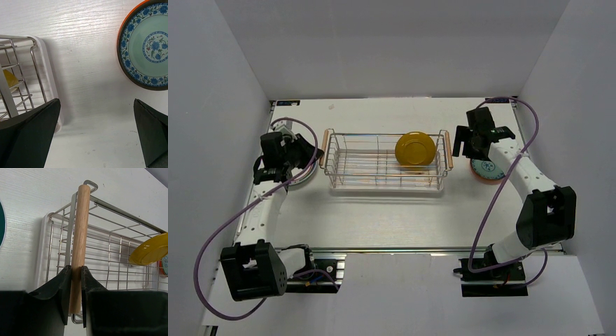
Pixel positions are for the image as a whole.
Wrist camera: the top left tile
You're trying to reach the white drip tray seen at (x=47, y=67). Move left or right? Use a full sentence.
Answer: To bring the tool in line with the white drip tray seen at (x=47, y=67), nudge it left.
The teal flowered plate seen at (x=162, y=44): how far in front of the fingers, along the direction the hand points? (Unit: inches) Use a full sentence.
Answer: Depth-wise, along the approach, the teal flowered plate seen at (x=162, y=44) lies in front of the fingers by 5.2 inches.
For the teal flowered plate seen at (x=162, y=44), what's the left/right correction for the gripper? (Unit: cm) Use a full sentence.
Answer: The horizontal offset in the image from the tool tip to the teal flowered plate seen at (x=162, y=44) is 11.2 centimeters right.
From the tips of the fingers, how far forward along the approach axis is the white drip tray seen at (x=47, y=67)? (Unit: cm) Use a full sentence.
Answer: Counting only the direction the gripper points, the white drip tray seen at (x=47, y=67) is ahead of the jaw tips by 10.9 centimeters.
